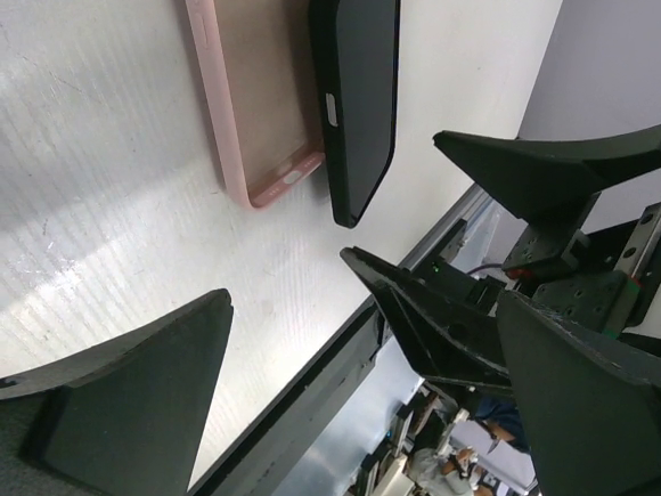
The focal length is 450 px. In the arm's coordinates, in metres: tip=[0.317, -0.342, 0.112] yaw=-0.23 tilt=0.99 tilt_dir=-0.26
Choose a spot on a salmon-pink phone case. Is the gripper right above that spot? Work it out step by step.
Salmon-pink phone case: pixel (246, 10)
Where the gripper would land: (186, 198)
Error right in the picture ~ 0.046 m
Error up in the picture ~ 0.057 m
Picture right, in the arm's axes = (cos(yaw), sin(yaw)) = (cos(-0.23), sin(-0.23)) = (0.974, -0.228)
Picture up, in the arm's axes = (-sin(yaw), cos(yaw)) = (0.228, 0.974)
Move = error right * picture right + error up * picture up = 0.046 * (0.974, -0.228) + 0.057 * (0.228, 0.974) = (0.058, 0.045) m
Target = tip + move = (0.317, -0.342) + (0.058, 0.045) = (0.375, -0.297) m
Distance to move = sqrt(0.058**2 + 0.045**2) = 0.073 m
Lined up (within 0.02 m)? 0.073 >= 0.02, so no
